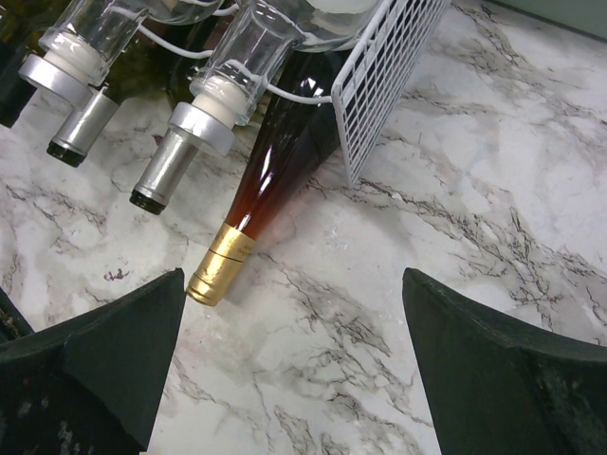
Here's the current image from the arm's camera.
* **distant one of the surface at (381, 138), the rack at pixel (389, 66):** surface at (381, 138)
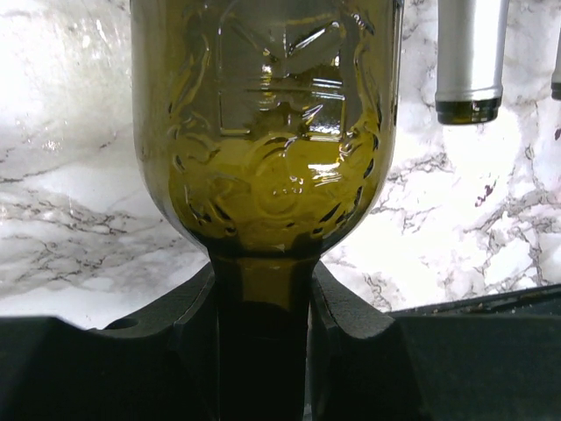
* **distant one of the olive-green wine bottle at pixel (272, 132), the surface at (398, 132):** surface at (398, 132)
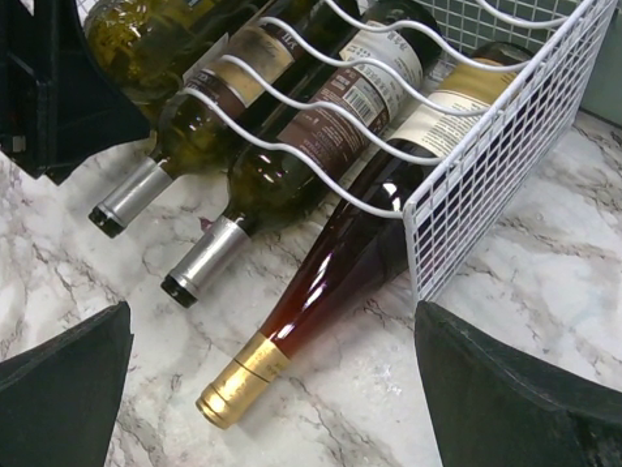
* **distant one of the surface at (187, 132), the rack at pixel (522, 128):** surface at (187, 132)
